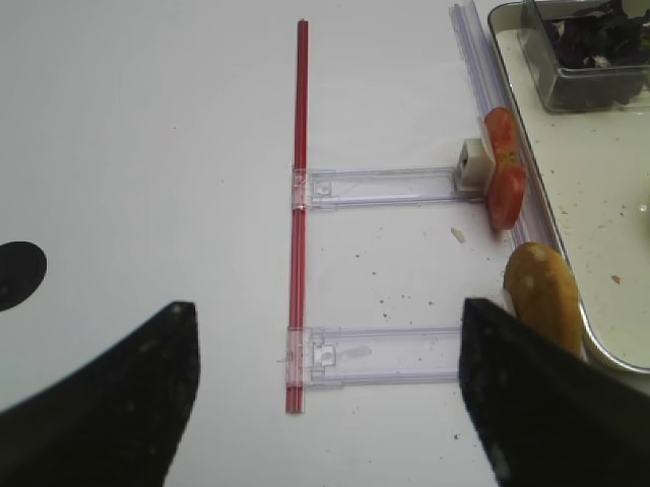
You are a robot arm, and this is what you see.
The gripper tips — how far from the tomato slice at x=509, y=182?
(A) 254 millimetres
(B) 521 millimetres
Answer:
A
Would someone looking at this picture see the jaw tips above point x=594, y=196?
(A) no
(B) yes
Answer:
A
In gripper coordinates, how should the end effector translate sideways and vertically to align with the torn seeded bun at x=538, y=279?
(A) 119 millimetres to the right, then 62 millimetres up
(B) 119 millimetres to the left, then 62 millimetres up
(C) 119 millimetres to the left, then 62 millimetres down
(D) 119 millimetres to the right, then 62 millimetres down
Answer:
D
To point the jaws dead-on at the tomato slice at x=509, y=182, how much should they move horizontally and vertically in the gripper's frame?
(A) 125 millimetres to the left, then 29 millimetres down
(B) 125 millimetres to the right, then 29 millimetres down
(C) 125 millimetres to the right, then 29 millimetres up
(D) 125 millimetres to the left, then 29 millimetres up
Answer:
B
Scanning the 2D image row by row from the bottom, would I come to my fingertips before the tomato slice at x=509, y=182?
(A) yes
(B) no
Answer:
A
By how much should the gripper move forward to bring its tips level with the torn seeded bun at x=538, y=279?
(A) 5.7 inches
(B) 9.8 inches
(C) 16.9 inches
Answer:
A
